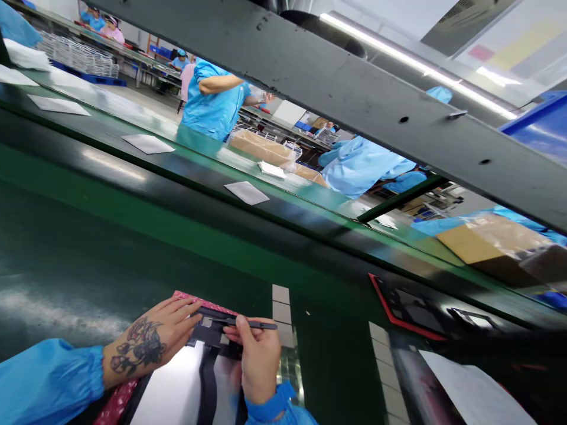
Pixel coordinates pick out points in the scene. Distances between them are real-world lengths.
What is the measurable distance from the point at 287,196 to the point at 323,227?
33.1 centimetres

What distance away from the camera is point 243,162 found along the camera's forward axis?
3.683 feet

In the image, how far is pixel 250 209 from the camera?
675 millimetres

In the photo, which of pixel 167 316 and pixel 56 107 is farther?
pixel 56 107

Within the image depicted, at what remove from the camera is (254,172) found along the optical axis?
1056mm

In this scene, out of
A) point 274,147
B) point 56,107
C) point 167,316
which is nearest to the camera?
point 167,316

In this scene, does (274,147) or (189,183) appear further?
(274,147)

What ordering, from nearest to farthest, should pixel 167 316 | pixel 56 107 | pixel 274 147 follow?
pixel 167 316 < pixel 56 107 < pixel 274 147

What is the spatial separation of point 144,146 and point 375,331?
1.133 m

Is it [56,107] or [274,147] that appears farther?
[274,147]

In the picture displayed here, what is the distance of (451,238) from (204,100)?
254.3 cm

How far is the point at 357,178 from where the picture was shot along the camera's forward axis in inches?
70.43

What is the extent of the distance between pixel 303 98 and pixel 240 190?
0.596m

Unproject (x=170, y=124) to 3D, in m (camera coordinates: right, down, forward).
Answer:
(-0.855, -0.917, 1.225)

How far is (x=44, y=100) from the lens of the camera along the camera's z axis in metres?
0.490

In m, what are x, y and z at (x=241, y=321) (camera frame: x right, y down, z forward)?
(-0.071, 0.246, 0.307)

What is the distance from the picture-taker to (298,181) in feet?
4.261

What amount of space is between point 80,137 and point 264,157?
1.025 m

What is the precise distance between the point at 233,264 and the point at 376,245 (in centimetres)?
112.5

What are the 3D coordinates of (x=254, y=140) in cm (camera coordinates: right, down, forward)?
(-25.4, -82.5, 157.1)

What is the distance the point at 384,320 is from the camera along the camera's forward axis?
64.6 centimetres

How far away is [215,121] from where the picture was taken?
3.799ft

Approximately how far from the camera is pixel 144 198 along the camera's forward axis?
0.437m
